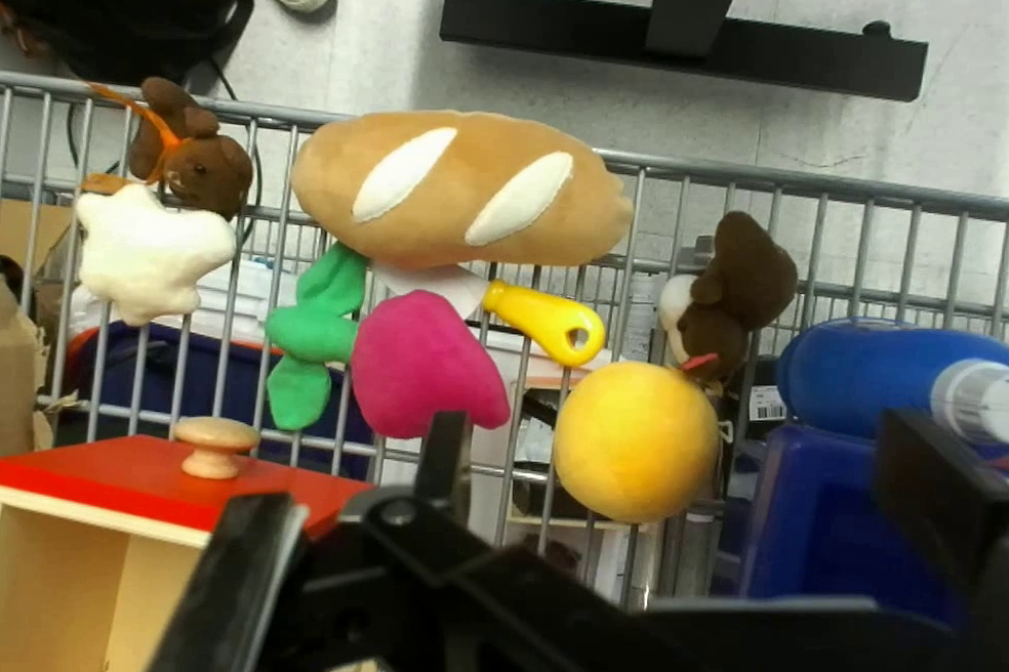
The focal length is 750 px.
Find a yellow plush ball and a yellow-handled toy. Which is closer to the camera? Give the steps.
Yellow plush ball: at (638, 443), depth ≈ 28.6 cm
Yellow-handled toy: at (548, 321), depth ≈ 32.7 cm
Depths: 28.6 < 32.7
Closer: yellow plush ball
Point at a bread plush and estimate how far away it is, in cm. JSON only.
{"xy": [460, 191], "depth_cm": 28.7}
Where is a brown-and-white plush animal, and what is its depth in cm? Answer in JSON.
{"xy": [732, 292], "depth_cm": 29.8}
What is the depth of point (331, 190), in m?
0.301
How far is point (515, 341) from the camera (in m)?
0.350
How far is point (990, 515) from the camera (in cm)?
12.5
